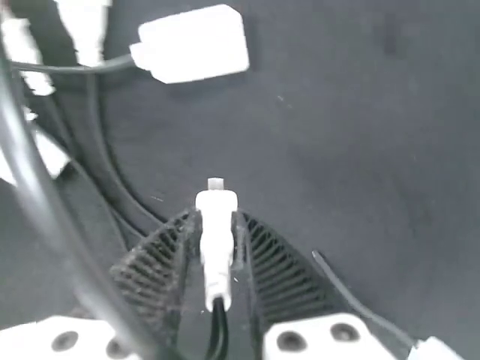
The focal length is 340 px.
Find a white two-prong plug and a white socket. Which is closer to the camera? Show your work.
White two-prong plug: at (216, 233), depth ~ 12.3 cm
White socket: at (193, 44), depth ~ 18.6 cm
Comparison: 12.3 < 18.6
Closer to the camera: white two-prong plug
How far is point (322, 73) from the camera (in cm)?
20.4
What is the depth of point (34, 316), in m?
0.244
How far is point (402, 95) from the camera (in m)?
0.212
